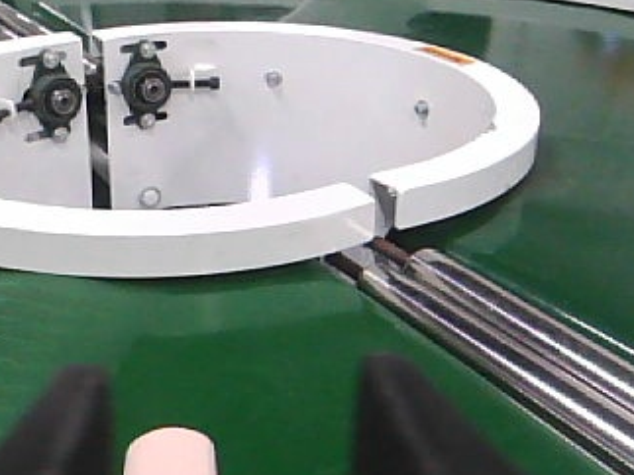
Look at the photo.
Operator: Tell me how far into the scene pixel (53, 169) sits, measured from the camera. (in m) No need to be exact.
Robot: 1.10
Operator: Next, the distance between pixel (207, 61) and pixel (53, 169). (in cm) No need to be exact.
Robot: 23
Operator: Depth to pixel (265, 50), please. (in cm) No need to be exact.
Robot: 117
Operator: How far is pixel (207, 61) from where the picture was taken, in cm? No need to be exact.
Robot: 116
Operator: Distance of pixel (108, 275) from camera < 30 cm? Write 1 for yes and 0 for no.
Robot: 0
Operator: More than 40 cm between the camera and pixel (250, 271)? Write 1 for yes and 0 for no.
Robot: 1
